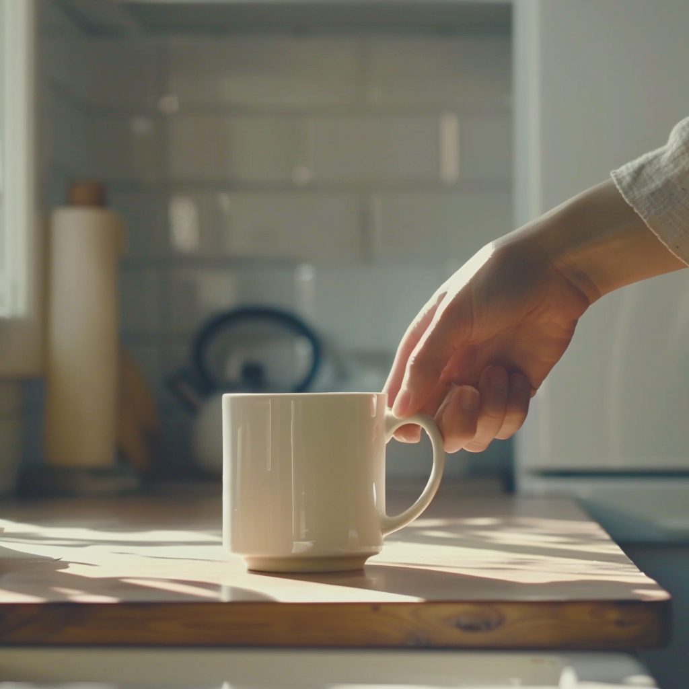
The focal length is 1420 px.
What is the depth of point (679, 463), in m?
1.149
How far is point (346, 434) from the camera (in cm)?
80.9
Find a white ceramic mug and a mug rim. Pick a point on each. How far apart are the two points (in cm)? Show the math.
White ceramic mug: at (311, 479), depth ≈ 80.6 cm
Mug rim: at (299, 393), depth ≈ 80.9 cm
Gap across the image ≈ 4.9 cm
Depth gap = 80.9 - 80.6 = 0.3 cm
Distance = sqrt(gap across the image^2 + depth gap^2) = sqrt(4.9^2 + 0.3^2) = 4.9 cm
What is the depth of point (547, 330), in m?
0.961
